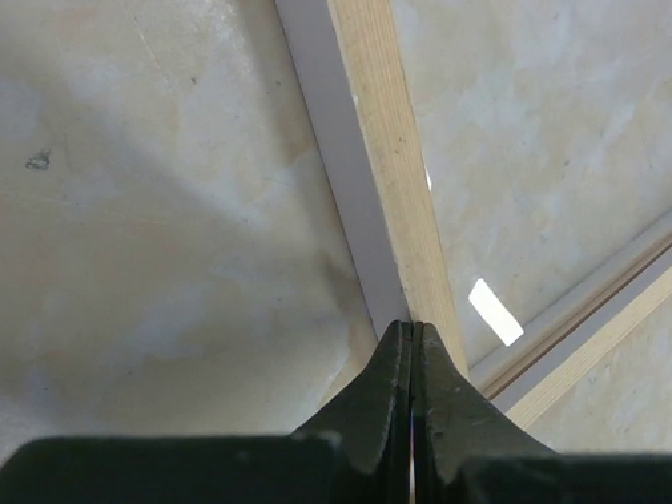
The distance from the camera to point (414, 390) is 10.0 cm.
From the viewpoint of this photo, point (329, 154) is 14.1 cm away.
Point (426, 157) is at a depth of 16.1 cm.
